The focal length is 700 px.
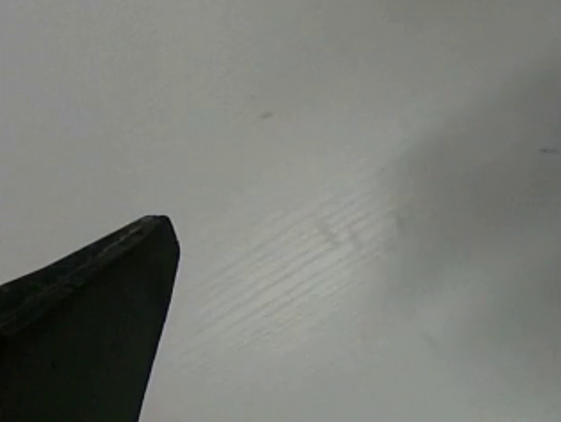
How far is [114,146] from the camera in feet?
1.078

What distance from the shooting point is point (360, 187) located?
293 mm

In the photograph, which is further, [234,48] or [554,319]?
[234,48]

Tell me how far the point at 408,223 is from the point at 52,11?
193mm

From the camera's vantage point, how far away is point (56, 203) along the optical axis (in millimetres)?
340

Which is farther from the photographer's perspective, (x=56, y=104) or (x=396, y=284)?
(x=56, y=104)

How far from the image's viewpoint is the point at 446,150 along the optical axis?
28.1 cm

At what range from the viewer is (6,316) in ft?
0.323

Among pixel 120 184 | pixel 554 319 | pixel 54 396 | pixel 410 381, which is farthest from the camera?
pixel 120 184

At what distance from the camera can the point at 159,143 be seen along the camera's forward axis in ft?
1.055

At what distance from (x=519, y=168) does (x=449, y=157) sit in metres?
0.028

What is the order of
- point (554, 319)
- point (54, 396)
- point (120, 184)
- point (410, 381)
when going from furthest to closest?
point (120, 184) > point (410, 381) > point (554, 319) > point (54, 396)

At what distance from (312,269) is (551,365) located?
0.104 meters

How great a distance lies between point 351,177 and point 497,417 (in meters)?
0.113

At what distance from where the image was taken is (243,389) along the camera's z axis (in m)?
0.315

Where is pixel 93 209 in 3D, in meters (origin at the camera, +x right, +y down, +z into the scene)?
(-0.083, -0.002, 0.334)

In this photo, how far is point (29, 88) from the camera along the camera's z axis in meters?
0.342

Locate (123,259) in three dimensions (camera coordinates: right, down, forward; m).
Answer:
(-0.027, 0.008, 0.129)

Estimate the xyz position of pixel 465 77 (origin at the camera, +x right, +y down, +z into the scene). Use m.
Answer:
(0.076, -0.054, 0.277)

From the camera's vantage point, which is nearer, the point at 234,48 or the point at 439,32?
the point at 439,32

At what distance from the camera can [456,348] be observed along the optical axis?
0.285 metres

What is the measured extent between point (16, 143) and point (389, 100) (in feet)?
0.582

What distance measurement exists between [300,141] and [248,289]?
2.65 inches
